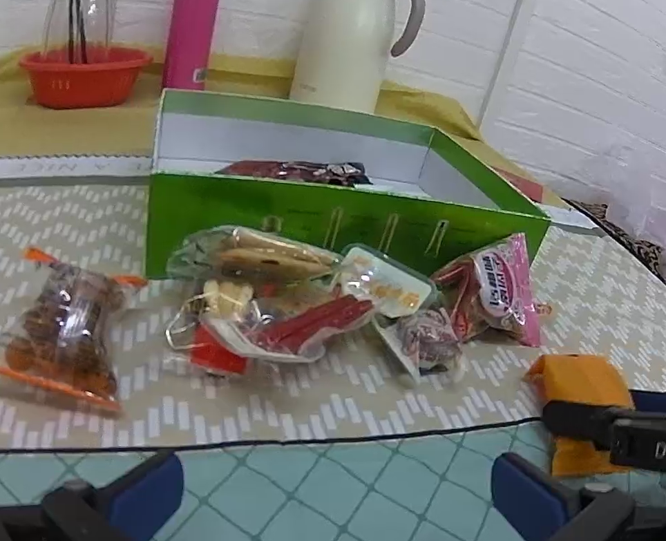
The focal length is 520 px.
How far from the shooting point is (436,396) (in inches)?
10.59

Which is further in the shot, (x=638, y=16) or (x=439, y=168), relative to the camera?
(x=638, y=16)

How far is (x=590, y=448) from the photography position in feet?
0.736

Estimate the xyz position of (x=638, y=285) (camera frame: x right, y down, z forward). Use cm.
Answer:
(33.4, 0.8, 49.4)

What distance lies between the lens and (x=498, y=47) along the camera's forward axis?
0.860 metres

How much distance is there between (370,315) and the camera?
0.264 metres

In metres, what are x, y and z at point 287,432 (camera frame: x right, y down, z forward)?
(-0.021, 0.073, 0.225)

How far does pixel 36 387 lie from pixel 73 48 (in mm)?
538

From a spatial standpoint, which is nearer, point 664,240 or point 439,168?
point 439,168

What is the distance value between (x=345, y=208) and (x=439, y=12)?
667 millimetres

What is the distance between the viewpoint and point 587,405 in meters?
0.227

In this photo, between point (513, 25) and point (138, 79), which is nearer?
point (138, 79)

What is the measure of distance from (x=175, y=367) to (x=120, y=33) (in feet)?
2.134

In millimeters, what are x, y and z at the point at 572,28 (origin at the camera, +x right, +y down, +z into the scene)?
(464, -495, 864)

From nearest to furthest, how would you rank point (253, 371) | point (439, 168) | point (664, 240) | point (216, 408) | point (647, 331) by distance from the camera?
point (216, 408), point (253, 371), point (647, 331), point (439, 168), point (664, 240)

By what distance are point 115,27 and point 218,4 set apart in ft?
0.524

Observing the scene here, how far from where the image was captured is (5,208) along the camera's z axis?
338 millimetres

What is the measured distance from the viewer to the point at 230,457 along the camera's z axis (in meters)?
0.205

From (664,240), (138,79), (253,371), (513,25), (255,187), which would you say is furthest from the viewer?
(664,240)

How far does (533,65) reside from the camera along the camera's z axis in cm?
89.1

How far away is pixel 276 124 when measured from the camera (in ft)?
1.563

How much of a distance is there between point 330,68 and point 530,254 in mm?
458

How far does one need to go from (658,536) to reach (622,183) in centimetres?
109.5
